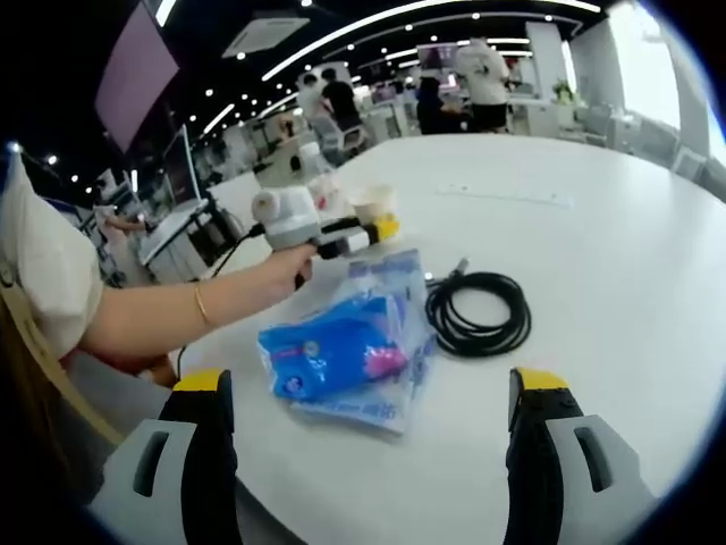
Between pixel x=328, y=225 and pixel x=399, y=434, the one more in the foreground is pixel x=399, y=434.
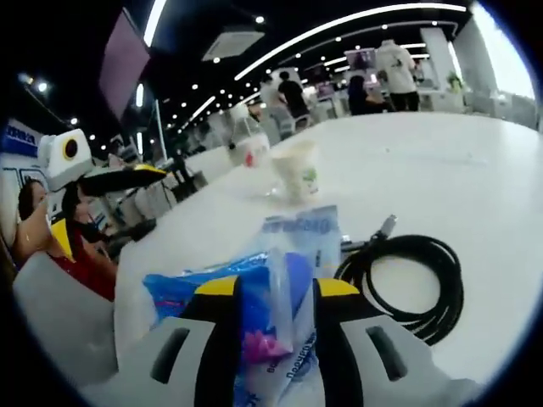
Between pixel x=355, y=240 and pixel x=215, y=205, the one more in the foreground is pixel x=355, y=240.
